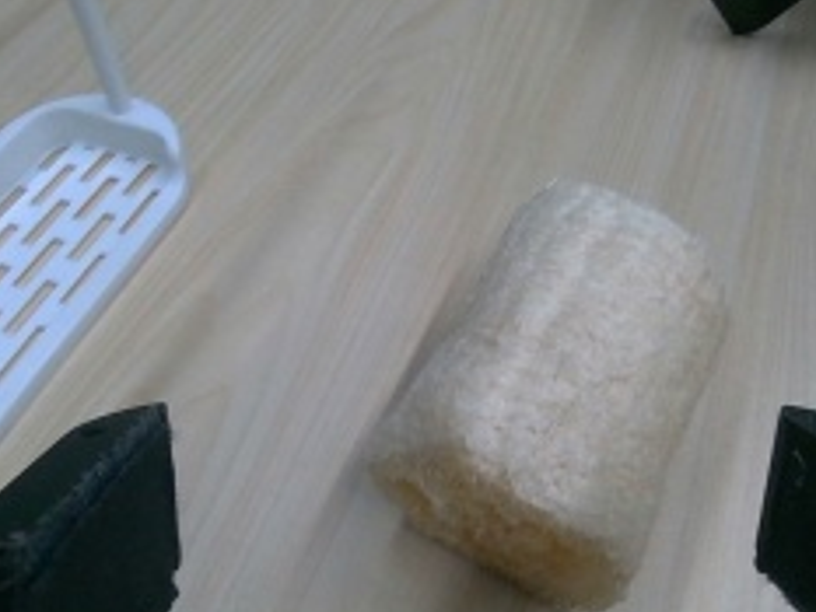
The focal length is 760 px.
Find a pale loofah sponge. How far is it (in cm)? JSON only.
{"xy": [530, 431], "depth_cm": 14.2}
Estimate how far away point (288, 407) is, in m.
0.215
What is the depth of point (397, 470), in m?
0.164
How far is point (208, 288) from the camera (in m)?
0.238
